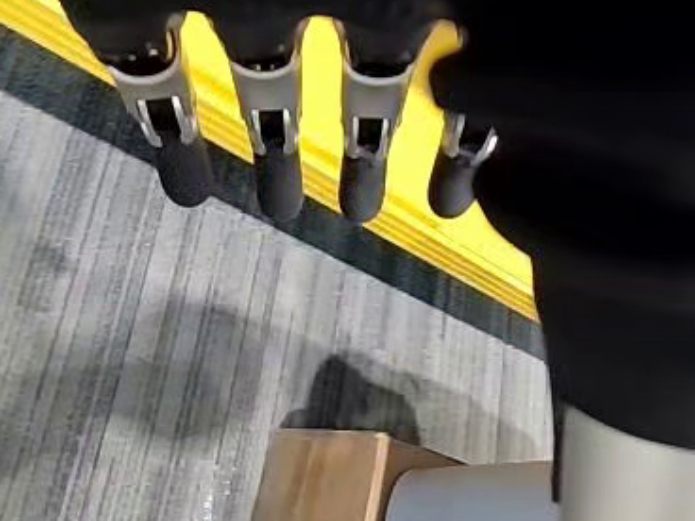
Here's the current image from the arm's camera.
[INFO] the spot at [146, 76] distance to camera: 4.8 in
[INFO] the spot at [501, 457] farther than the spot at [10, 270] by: 13.0 in
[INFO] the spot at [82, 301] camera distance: 20.9 in
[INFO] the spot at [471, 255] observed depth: 21.6 in
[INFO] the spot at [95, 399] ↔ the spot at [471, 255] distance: 14.8 in
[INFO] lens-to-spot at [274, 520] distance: 22.0 in
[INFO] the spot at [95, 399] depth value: 20.2 in
